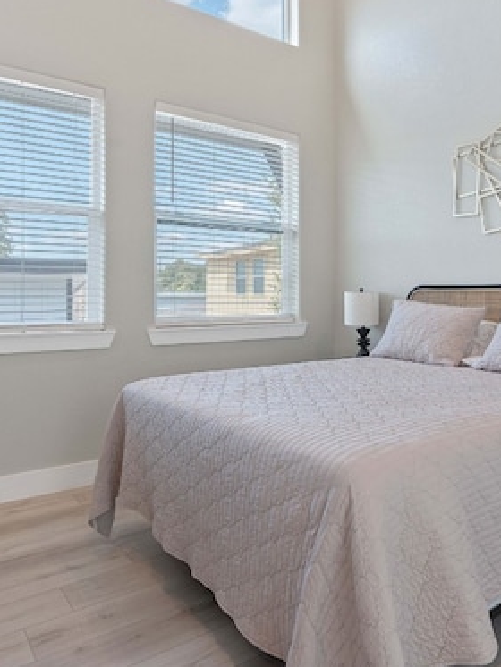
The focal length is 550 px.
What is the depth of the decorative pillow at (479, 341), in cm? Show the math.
Edges: (490, 320), (470, 366)
Actual size ≈ 28.2 cm
Size in pixels = √((490 − 470)² + (366 − 320)²) = 50 px
Depth = focal length × actual size ÷ size in pixels = 550 × 28.2 ÷ 50 = 310.2 cm
